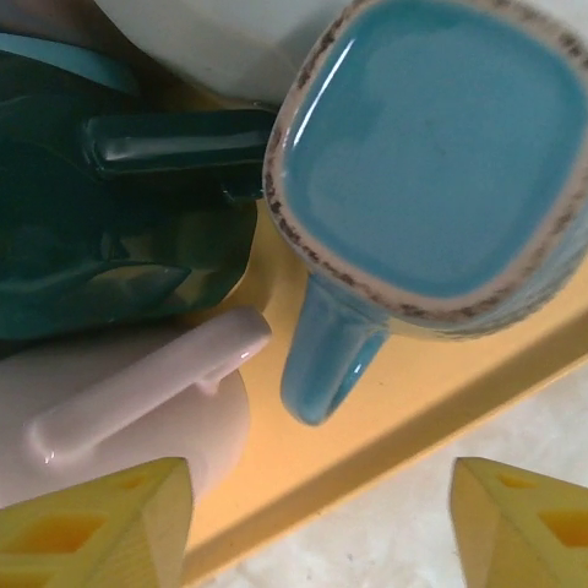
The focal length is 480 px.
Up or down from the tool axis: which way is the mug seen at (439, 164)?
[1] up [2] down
1
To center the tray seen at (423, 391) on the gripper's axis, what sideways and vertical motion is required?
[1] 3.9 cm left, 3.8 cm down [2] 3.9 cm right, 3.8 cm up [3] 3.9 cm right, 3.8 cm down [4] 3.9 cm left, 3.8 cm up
3
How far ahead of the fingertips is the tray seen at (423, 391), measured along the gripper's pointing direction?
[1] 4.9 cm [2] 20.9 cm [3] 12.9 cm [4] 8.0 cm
4
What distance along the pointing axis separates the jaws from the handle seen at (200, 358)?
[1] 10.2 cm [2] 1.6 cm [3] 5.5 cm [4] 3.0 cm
3
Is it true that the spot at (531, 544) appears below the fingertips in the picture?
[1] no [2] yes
2
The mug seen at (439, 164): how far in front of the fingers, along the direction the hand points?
0.7 cm
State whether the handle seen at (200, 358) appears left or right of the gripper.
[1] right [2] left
2
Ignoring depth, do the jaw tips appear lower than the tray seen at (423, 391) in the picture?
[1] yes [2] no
1
